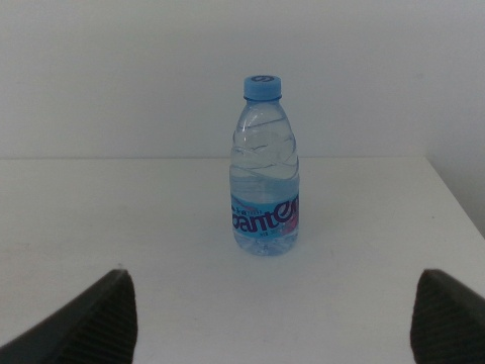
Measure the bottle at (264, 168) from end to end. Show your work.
True size: about 16.6 cm
Opposite edges: (264, 76), (264, 255)
Size in the image = 255 - 76 = 179 px
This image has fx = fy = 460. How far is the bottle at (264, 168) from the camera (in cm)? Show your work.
Depth = focal length * true size / size in the image = 460 * 16.6 / 179 = 42.7 cm
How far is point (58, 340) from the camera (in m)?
0.08
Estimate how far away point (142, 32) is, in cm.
57.9
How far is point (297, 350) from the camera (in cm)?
33.8
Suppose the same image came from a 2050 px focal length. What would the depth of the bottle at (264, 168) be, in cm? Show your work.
Depth = focal length * true size / size in the image = 2050 * 16.6 / 179 = 190.1 cm
